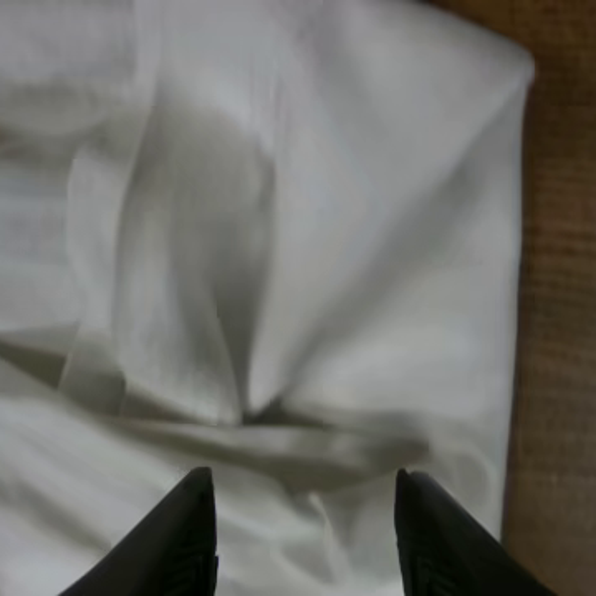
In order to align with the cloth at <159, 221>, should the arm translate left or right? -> left
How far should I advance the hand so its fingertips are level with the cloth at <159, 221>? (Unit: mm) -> 40
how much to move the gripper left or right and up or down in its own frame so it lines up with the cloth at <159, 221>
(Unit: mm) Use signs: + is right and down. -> [-34, -38]
